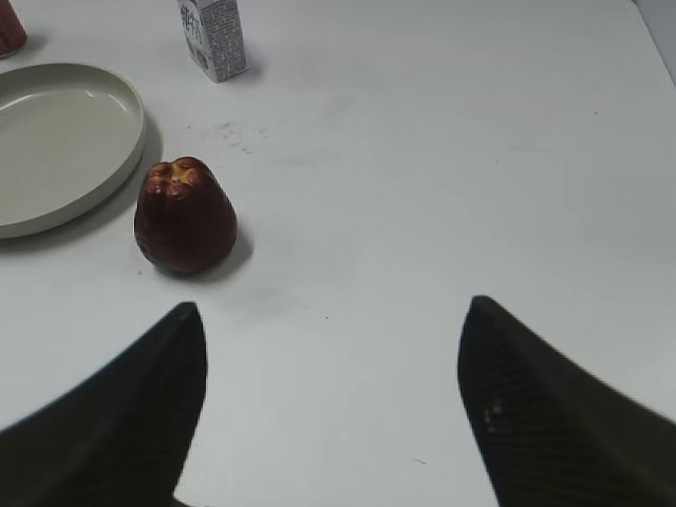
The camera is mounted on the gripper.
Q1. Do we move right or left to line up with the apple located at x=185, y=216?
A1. left

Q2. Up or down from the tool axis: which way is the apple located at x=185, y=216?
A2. down

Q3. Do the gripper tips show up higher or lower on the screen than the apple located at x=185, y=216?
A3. lower

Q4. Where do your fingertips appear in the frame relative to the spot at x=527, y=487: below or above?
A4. above

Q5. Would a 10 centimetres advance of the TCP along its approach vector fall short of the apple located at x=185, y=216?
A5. yep

